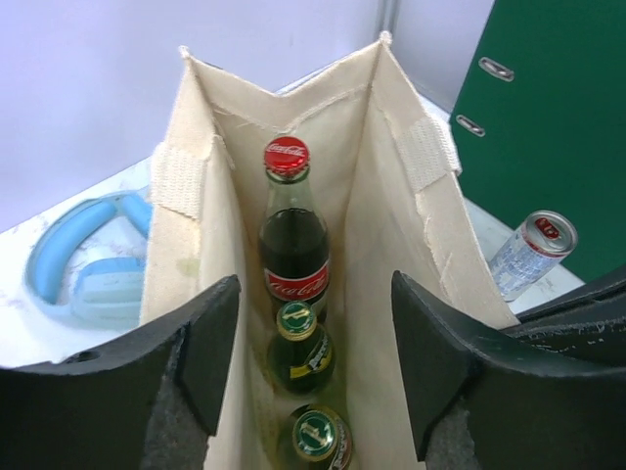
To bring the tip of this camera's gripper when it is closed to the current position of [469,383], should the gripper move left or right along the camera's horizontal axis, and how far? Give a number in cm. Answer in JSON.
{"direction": "right", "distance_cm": 3.0}

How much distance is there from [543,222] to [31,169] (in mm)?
617

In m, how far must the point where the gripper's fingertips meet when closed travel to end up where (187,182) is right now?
0.099

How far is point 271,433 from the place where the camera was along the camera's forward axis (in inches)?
13.90

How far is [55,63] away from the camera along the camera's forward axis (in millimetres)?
431

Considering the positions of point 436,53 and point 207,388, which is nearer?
point 207,388

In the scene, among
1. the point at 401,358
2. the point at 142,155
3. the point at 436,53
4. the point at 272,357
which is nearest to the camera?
the point at 401,358

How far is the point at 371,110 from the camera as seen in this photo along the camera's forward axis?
27.9 centimetres

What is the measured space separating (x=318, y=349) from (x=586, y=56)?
35.3 centimetres

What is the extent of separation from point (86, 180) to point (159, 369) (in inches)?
22.87

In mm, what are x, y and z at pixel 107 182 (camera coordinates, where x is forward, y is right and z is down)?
(574, -319, -81)

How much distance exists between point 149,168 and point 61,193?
0.124 meters

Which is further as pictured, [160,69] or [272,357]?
[160,69]

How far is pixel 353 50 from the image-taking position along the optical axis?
749 mm

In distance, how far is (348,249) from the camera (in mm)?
363

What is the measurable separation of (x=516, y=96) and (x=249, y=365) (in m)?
0.392

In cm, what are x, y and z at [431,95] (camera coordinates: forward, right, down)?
(72.8, 21.6, -26.9)

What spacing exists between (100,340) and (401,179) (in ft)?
1.328

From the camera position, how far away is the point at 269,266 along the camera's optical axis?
30.7cm

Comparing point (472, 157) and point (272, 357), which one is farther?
point (472, 157)

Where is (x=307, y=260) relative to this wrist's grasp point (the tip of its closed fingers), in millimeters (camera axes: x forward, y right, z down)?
(152, -7, 0)

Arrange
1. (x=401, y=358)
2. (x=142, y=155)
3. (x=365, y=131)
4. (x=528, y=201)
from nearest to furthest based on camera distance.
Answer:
(x=401, y=358), (x=365, y=131), (x=528, y=201), (x=142, y=155)

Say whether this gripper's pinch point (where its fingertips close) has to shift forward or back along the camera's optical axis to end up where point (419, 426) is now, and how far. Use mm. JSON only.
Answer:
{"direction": "back", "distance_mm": 40}

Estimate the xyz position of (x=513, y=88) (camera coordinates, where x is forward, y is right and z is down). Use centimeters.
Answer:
(41.1, 21.0, -16.0)

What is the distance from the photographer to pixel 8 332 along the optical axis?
17.87 inches

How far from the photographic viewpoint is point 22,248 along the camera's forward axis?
20.22 inches

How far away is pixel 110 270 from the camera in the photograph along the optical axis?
39.7 centimetres
